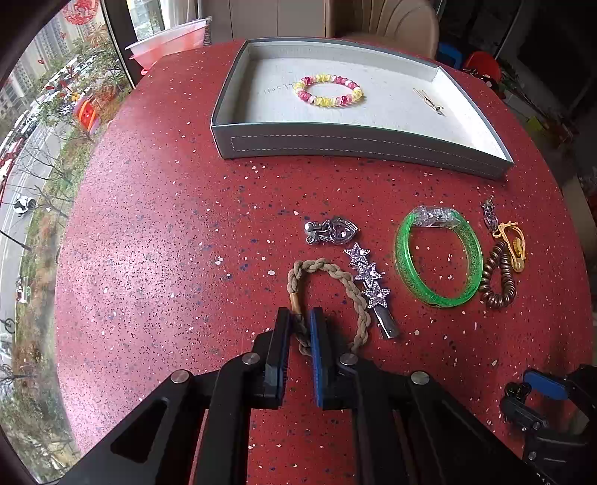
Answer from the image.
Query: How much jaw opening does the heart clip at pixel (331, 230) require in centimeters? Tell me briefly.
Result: 1.6 centimeters or so.
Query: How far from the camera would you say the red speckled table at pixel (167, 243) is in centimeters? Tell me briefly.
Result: Maybe 13.9 centimeters.
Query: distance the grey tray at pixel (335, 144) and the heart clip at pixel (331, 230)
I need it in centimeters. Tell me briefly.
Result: 6.8 centimeters
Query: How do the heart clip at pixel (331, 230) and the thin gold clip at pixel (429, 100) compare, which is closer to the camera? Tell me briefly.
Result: The heart clip is nearer.
